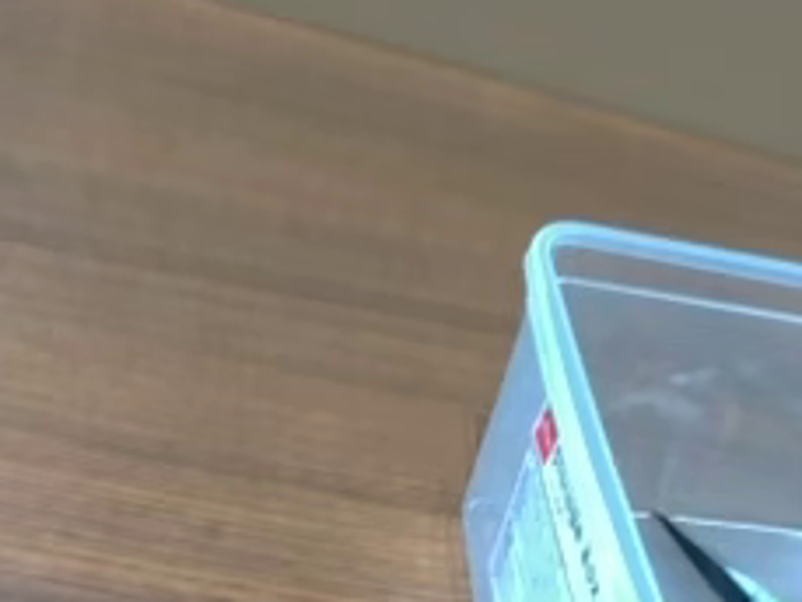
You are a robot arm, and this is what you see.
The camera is 24.7 centimetres above the work surface.
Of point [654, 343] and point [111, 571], point [654, 343] is higher.
